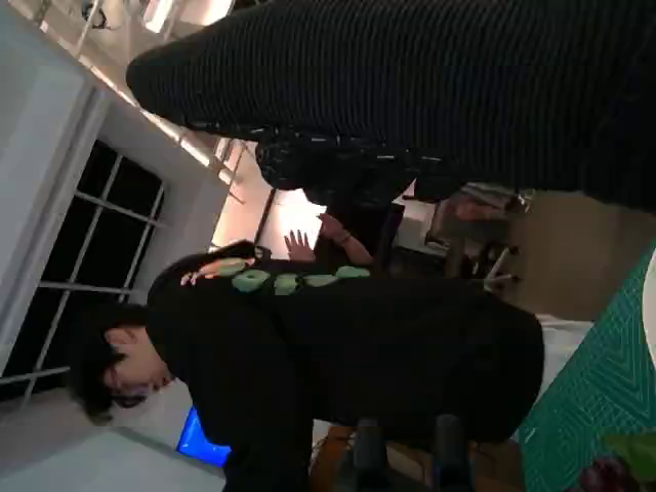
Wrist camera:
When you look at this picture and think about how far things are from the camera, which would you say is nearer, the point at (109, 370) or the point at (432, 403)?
The point at (432, 403) is closest.
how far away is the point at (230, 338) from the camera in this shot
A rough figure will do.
Maybe 592 mm.
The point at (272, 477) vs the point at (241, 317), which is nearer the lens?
The point at (272, 477) is closer.
